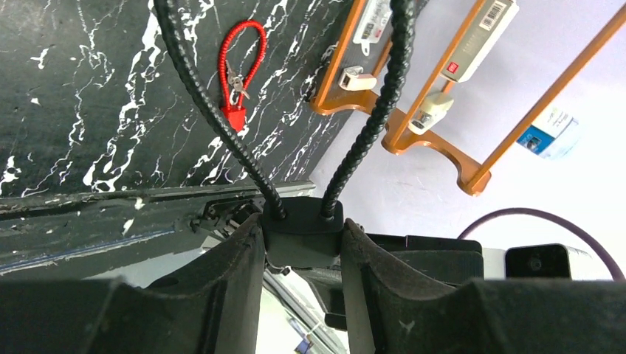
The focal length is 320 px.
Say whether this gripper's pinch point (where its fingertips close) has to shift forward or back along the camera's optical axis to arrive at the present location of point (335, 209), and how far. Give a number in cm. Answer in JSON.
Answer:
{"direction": "back", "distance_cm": 1.8}

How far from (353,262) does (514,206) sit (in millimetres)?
703

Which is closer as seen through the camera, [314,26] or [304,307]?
[314,26]

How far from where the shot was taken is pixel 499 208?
672 mm

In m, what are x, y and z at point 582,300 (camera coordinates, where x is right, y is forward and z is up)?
(0.028, 0.032, -0.012)

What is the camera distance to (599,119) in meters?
0.590

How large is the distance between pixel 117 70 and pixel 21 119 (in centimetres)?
8.0

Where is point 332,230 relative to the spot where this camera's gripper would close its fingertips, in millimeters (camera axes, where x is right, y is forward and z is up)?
(12, -26, -2)

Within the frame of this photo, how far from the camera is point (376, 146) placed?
777 mm

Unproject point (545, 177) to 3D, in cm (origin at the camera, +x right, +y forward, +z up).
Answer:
(47.9, 63.3, 0.5)

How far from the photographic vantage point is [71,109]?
264mm

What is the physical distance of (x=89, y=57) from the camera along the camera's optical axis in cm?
24.9

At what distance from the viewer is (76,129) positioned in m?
0.278

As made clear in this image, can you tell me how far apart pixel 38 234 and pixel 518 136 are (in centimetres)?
59.7

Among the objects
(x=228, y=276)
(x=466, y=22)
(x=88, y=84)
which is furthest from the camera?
(x=466, y=22)

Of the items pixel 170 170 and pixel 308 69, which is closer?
pixel 170 170

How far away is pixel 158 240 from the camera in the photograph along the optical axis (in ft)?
1.586

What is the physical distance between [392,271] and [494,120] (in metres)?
0.711

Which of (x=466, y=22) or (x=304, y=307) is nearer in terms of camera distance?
(x=466, y=22)

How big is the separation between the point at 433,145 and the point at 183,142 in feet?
1.407

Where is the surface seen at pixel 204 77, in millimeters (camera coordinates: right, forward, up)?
(-113, 349, 113)

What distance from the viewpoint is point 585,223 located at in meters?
0.608

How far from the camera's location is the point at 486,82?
669 millimetres

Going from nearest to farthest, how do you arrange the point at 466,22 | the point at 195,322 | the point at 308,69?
1. the point at 195,322
2. the point at 466,22
3. the point at 308,69

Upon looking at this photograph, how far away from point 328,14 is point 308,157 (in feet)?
1.101

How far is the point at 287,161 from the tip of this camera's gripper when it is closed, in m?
0.506

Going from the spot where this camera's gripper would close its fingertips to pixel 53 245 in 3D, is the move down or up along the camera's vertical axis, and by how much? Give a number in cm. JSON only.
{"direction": "down", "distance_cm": 5.4}
